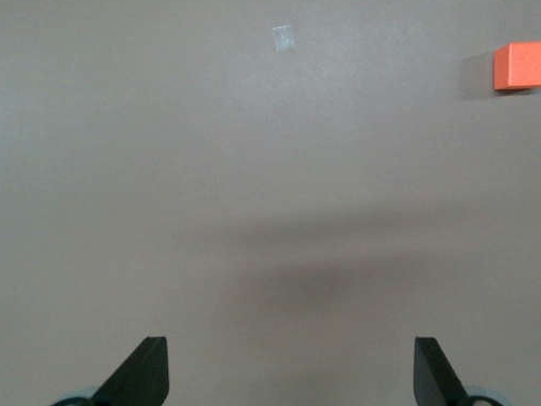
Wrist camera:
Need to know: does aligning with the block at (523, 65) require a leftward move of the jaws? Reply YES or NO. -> NO.
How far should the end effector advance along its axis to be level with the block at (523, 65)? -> About 333 mm.
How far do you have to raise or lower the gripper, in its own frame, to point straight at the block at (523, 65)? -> 176 mm up.
